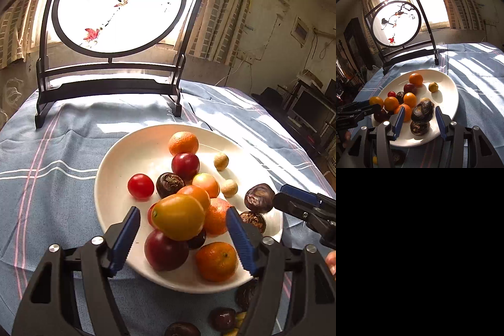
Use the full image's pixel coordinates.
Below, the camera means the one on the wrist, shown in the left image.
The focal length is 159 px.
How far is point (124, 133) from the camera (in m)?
0.282
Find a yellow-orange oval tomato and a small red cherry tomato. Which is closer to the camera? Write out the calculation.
Yellow-orange oval tomato: pixel (178, 217), depth ≈ 11.6 cm
Small red cherry tomato: pixel (140, 186), depth ≈ 17.6 cm
Compare the depths: 11.6 < 17.6
Closer to the camera: yellow-orange oval tomato
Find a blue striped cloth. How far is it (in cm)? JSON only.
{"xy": [54, 154], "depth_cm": 18.5}
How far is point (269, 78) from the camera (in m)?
1.152
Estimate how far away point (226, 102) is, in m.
0.561
